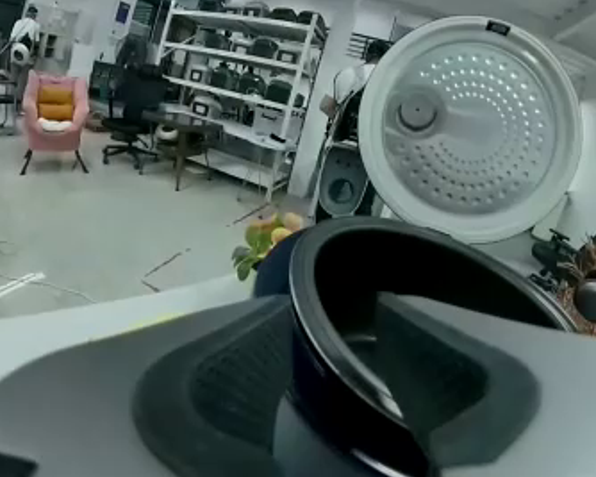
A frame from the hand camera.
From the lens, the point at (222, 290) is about 0.450m away.
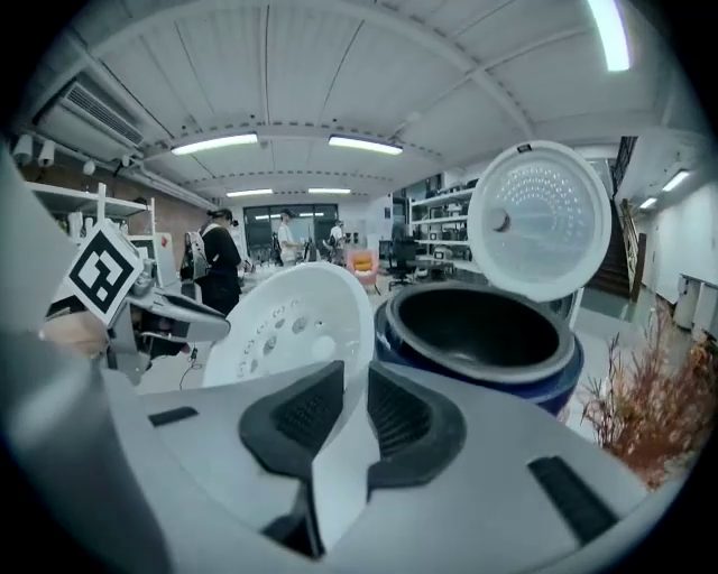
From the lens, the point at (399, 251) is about 3.504m away.
